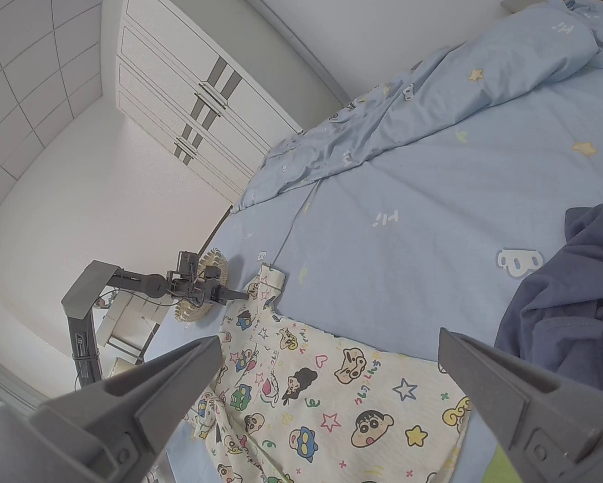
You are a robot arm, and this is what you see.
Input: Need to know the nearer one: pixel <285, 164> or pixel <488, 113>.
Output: pixel <488, 113>
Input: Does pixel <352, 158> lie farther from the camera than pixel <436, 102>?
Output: Yes.
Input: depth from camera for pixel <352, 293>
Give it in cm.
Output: 35.3
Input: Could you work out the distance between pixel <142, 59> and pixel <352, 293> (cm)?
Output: 203.7
